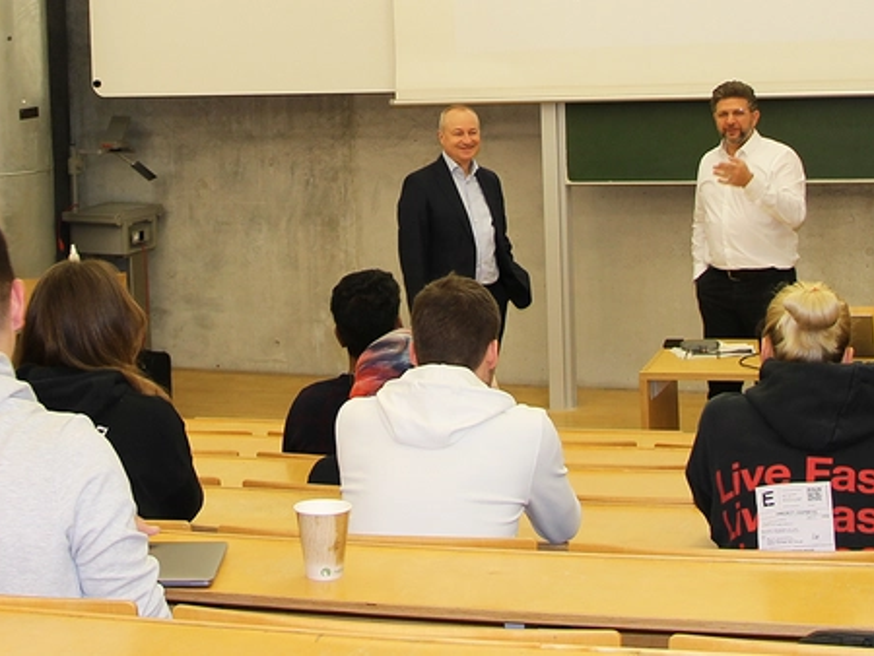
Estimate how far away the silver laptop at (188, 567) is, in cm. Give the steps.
Edge pixels: (149, 551), (226, 551)
True span ≈ 13.7 cm
Span in pixels = 226 - 149 = 77 px
Focal length ≈ 1500 px
Depth = focal length * true span / span in pixels = 1500 * 13.7 / 77 = 266.9 cm
